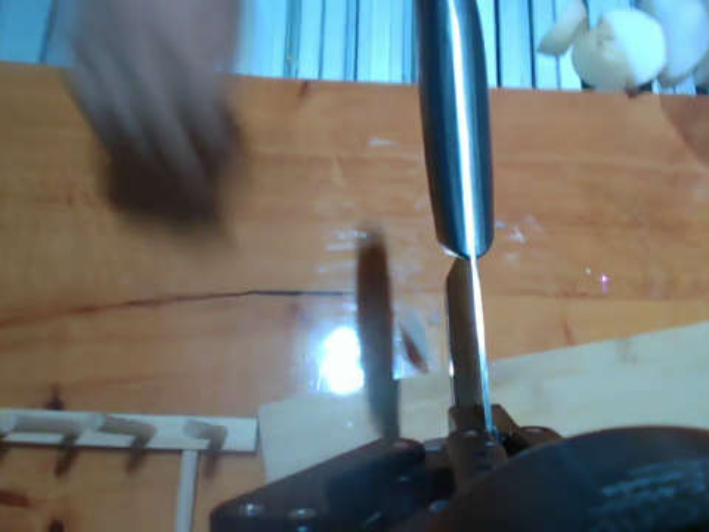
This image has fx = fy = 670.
### Kindly provide the distance between the spot at (347, 132) and the spot at (237, 253). Measure in centimeters. Just the number.
12

### So how far away from us is the spot at (104, 265) in this picture (centimeters)? Just the number.
45

### distance the spot at (370, 79) and the spot at (110, 237)
Measure in centimeters. Just the number.
22

### For this image, determine the depth of the spot at (370, 79). Measure in centimeters. Just the number.
51

### Please determine how far apart the spot at (104, 265) and the spot at (575, 206) are. Measure in centimeters. Just the number.
33

### How far back from the lens is the spot at (575, 206) (centimeters)? Just the number.
48

### How far back from the lens is the spot at (110, 237) (centimeters)? Just the number.
46

### how far away is the spot at (634, 124) from the camera in this shot
Measure in centimeters. Just the number.
50

